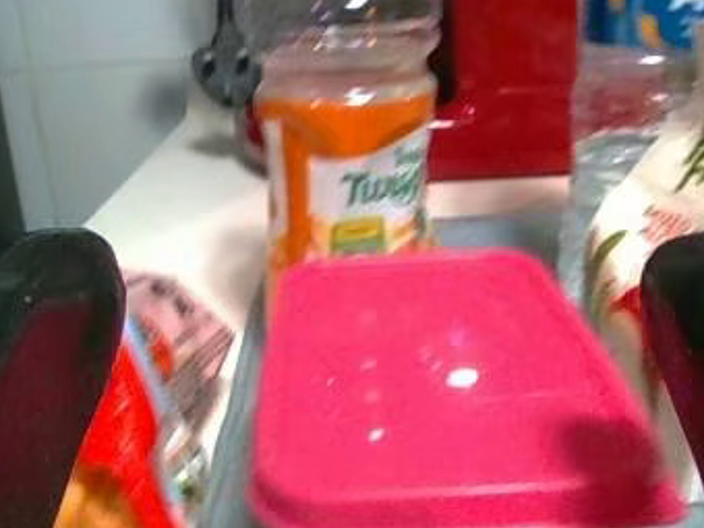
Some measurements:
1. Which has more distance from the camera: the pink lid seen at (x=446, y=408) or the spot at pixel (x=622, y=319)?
The spot at pixel (x=622, y=319) is more distant.
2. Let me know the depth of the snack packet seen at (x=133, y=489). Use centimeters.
About 16.0 centimeters from the camera.
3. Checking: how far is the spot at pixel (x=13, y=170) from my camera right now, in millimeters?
Looks like 668 millimeters.
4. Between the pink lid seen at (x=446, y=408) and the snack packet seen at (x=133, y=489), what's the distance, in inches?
About 2.4 inches apart.
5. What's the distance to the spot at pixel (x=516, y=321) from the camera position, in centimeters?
Its depth is about 18.2 centimeters.
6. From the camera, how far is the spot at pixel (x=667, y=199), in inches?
Roughly 9.4 inches from the viewpoint.
